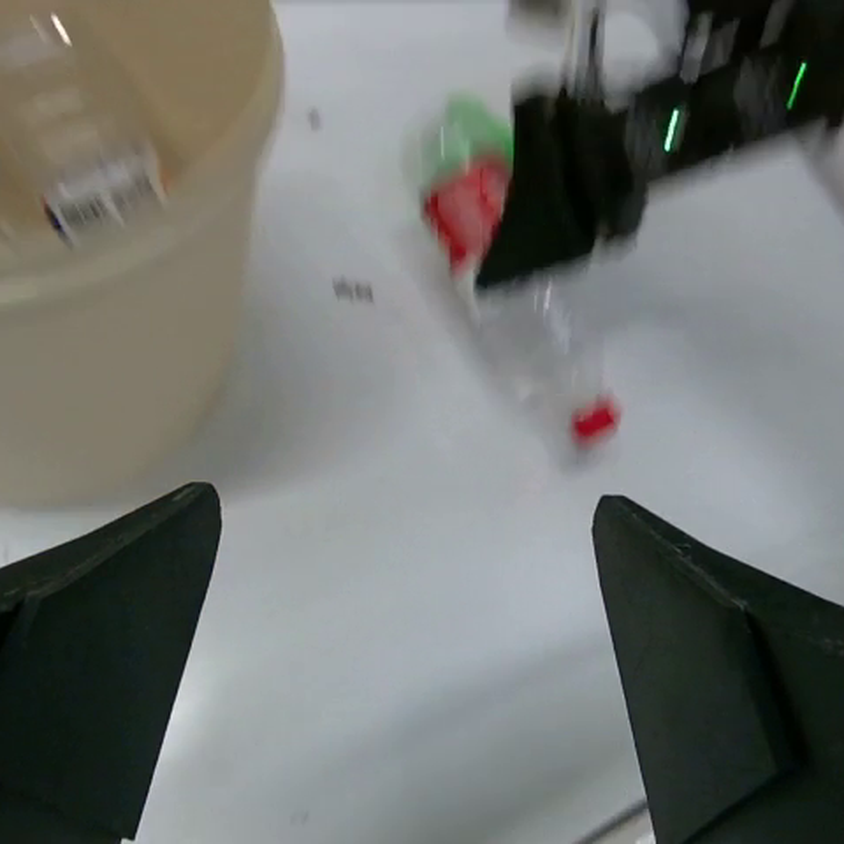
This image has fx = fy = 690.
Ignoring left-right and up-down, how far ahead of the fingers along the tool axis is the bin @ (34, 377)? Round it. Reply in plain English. The remaining forward travel before the fingers are even with the bin @ (34, 377) is 9 cm.
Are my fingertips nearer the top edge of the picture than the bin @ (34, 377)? No.
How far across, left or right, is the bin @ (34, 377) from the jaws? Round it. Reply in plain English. The lateral move that lines the hand up with the bin @ (34, 377) is 14 cm to the left.
